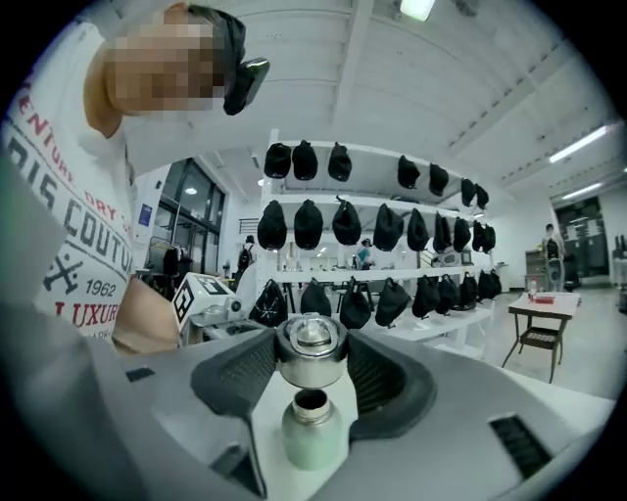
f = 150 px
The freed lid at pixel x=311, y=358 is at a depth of 0.1 metres.
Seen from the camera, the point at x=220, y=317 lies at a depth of 0.2 metres.
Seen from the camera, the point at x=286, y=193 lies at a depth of 1.4 metres.
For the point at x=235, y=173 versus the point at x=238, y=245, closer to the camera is the point at x=235, y=173.
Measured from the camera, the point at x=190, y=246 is 3.9 metres away.
